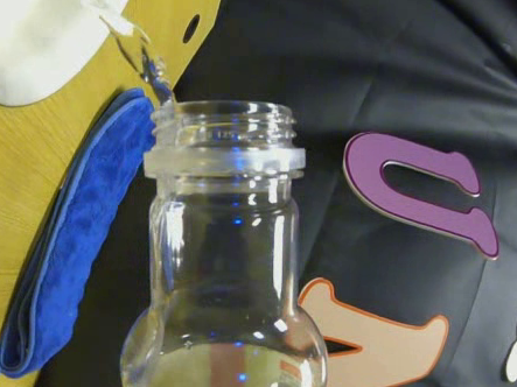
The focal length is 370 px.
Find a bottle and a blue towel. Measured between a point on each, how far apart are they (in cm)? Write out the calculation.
Bottle: pixel (222, 352), depth ≈ 9.1 cm
Blue towel: pixel (118, 140), depth ≈ 35.0 cm
Gap in the image plane ≈ 17.4 cm
Depth gap = 35.0 − 9.1 = 25.9 cm
Total distance = √(gap in the image plane² + depth gap²) = √(17.4² + 25.9²) = 31.2 cm
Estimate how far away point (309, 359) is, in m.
0.098
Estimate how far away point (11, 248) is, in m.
0.272
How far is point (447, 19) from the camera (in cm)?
71.8
